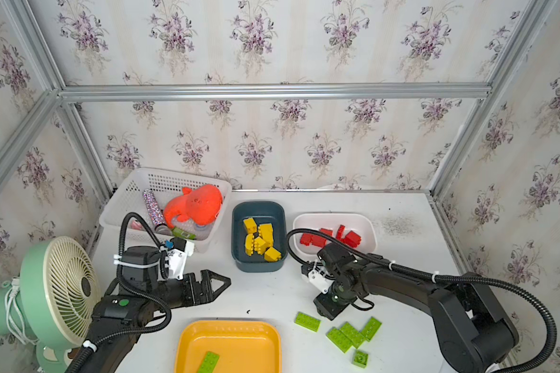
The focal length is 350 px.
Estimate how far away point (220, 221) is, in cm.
101.7
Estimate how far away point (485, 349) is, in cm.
48.3
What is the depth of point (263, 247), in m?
1.048
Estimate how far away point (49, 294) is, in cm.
63.0
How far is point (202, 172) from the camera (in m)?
1.233
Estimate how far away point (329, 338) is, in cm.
89.8
